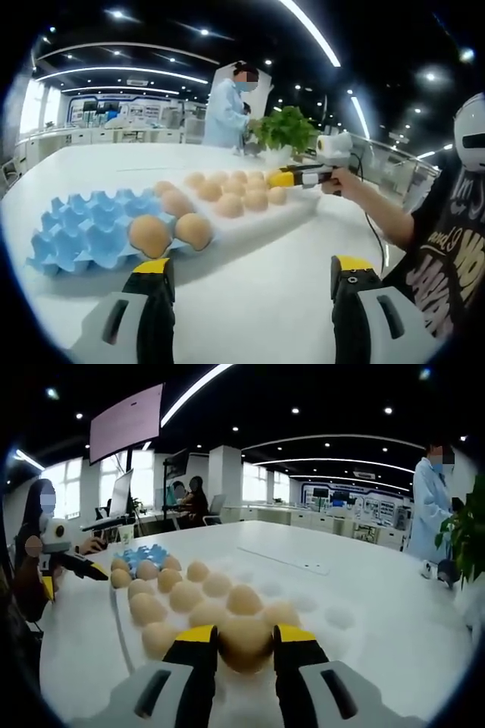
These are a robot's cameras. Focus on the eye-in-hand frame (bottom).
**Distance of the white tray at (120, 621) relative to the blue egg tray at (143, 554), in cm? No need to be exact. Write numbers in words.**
Twenty-four centimetres

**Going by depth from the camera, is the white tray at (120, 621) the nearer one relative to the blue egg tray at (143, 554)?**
Yes

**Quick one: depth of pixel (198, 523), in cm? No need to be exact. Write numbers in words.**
Two hundred forty centimetres

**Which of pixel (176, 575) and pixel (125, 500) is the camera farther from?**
Pixel (125, 500)

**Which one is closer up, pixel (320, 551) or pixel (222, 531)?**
Pixel (320, 551)

